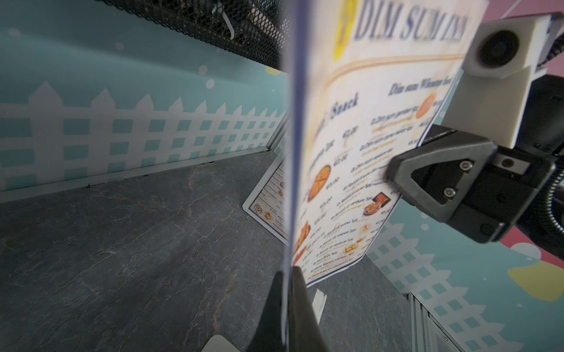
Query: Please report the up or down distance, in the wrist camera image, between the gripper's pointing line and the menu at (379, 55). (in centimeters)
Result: 9 centimeters up
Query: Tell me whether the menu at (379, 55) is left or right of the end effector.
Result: Right
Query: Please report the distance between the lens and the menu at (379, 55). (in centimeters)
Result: Approx. 7 centimeters
